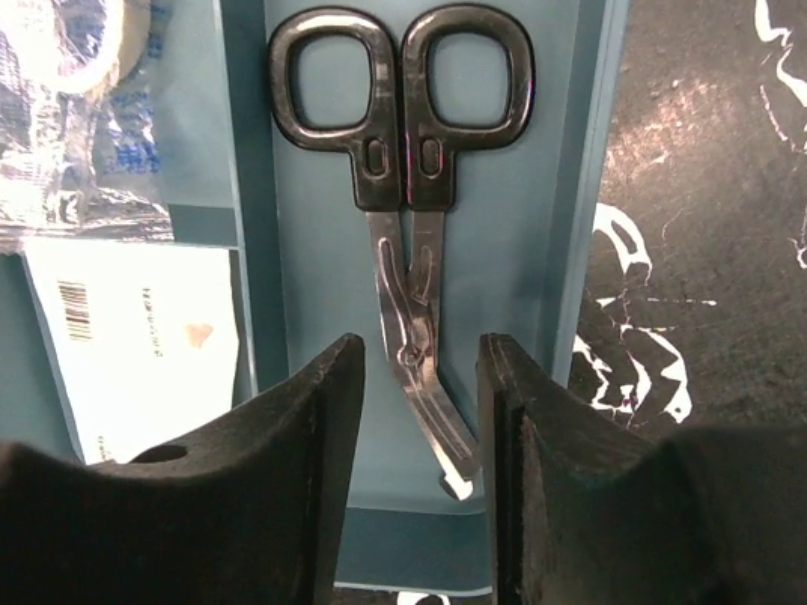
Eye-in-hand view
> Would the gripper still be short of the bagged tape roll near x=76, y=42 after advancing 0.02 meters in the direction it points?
yes
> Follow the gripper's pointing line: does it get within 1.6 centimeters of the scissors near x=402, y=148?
no
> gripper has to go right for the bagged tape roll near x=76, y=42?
no
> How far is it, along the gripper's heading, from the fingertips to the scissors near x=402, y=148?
approx. 0.035 meters
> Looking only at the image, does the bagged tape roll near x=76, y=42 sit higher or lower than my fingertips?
higher
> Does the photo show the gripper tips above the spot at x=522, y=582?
yes
